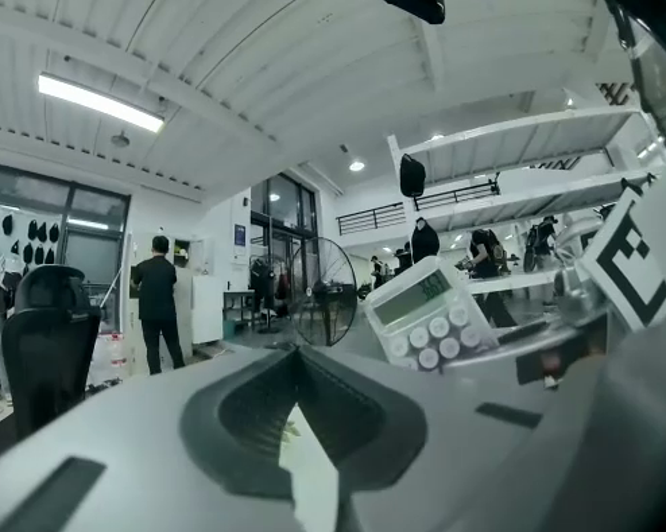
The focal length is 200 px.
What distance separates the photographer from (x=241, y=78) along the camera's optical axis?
1.238 m

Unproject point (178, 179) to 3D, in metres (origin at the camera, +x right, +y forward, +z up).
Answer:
(-2.438, 2.504, 1.384)

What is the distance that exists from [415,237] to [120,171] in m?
3.630

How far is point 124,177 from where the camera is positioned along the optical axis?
1.805 metres

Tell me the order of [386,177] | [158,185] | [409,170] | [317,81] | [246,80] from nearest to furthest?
1. [409,170]
2. [246,80]
3. [317,81]
4. [158,185]
5. [386,177]

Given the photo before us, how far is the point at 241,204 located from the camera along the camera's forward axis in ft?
12.846

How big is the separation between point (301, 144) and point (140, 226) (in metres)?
2.598

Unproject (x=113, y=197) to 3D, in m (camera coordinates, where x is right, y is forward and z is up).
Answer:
(-3.222, 1.869, 0.997)

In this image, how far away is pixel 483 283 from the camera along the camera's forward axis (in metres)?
0.962

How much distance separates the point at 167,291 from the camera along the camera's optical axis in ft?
5.666

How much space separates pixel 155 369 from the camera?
1559 mm

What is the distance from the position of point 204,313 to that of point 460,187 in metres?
8.246

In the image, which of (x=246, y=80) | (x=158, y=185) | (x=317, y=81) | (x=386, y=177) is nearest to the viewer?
(x=246, y=80)

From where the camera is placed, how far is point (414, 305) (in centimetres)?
18.2

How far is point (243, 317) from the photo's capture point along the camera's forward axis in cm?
361.7

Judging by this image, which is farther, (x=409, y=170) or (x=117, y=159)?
(x=117, y=159)

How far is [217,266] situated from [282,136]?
7.984ft

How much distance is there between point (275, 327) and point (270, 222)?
9.090ft

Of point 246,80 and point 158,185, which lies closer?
point 246,80

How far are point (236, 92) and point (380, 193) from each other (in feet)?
20.414

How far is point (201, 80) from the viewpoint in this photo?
111.1 cm

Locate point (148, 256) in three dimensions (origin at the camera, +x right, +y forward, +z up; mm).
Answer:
(-2303, 1938, 84)

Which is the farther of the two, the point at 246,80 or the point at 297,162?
the point at 297,162
